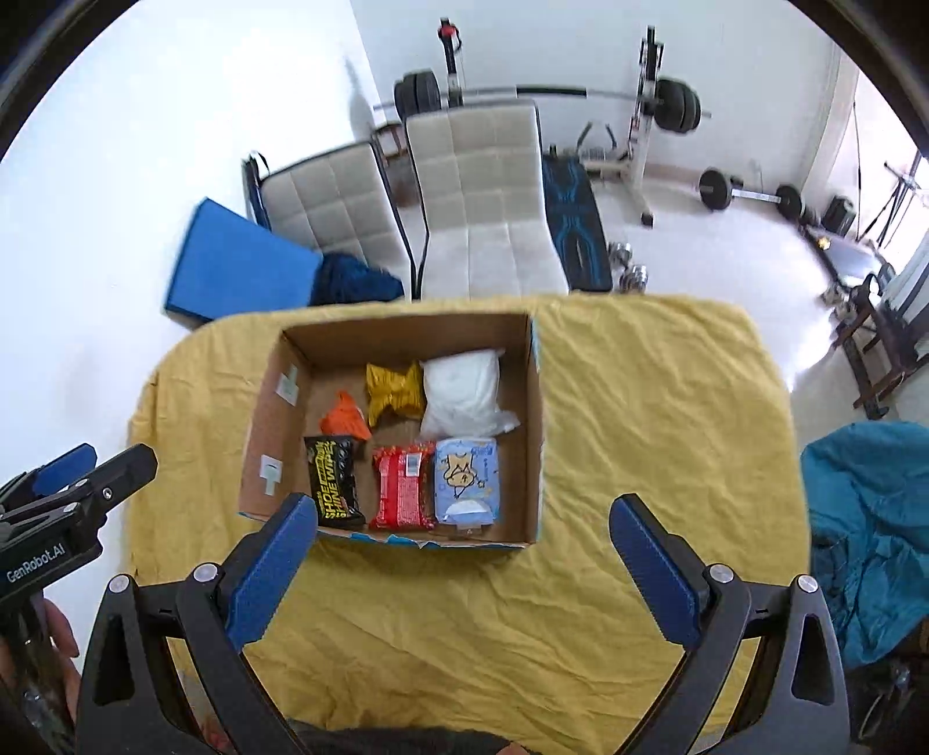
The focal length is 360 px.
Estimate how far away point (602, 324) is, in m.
0.497
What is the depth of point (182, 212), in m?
0.553
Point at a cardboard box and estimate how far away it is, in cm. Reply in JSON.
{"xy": [317, 360], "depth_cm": 49.7}
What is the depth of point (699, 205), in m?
1.621
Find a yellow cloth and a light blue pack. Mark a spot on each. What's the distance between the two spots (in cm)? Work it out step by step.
Yellow cloth: pixel (540, 646), depth ≈ 32.7 cm
Light blue pack: pixel (465, 462), depth ≈ 38.4 cm
Offset across the image ≈ 22.9 cm
Depth offset = 38.4 − 32.7 = 5.7 cm
Total distance = √(offset across the image² + depth offset²) = √(22.9² + 5.7²) = 23.6 cm
